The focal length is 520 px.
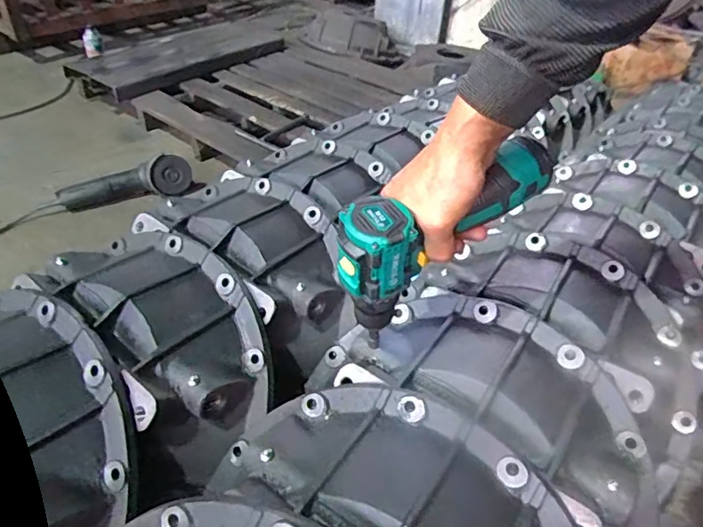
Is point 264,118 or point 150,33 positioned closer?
point 264,118

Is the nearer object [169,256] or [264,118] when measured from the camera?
[169,256]

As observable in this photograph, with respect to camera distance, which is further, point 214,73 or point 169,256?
point 214,73

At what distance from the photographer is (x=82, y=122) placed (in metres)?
1.463

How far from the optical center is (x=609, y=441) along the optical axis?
517mm

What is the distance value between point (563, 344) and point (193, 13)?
2245mm

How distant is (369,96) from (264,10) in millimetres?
1150

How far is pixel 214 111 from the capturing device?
1.508m

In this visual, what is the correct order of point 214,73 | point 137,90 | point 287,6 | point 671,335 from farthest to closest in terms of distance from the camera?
point 287,6, point 214,73, point 137,90, point 671,335

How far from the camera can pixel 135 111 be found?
150.9 centimetres

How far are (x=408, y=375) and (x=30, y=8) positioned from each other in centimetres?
219.5

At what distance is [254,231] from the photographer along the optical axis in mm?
668

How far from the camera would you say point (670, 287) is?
0.670 m

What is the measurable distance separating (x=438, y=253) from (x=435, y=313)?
0.179m

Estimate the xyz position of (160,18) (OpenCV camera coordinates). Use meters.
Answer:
(-0.788, -1.012, 2.130)

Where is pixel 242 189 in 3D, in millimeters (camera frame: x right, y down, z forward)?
(-161, -110, 764)

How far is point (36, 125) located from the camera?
143.5 cm

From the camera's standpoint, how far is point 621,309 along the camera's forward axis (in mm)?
609

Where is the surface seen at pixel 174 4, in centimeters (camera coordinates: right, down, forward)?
(-69.6, -102.2, 203.3)

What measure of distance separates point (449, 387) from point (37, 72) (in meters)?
1.734

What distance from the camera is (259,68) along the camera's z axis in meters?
1.720

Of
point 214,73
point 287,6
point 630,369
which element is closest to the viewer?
point 630,369

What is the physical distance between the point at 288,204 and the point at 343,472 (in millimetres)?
395
